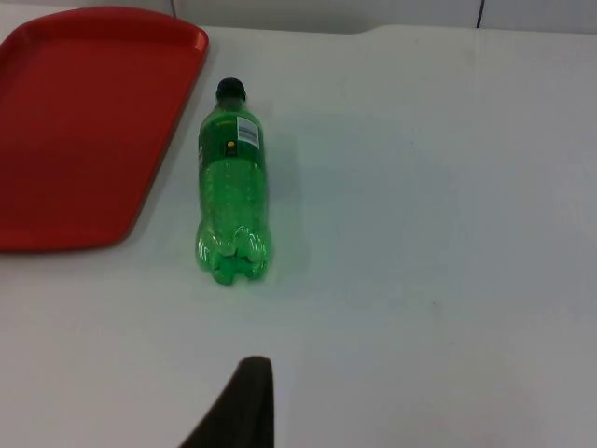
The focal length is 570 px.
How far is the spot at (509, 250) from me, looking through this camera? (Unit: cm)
48.6 cm
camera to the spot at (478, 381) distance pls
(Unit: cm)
41.1 cm
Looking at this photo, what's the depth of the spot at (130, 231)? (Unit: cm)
51.9 cm
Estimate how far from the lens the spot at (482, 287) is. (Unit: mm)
463 mm
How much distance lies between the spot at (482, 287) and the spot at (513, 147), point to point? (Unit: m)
0.182 m
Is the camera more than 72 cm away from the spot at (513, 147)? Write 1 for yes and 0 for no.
0
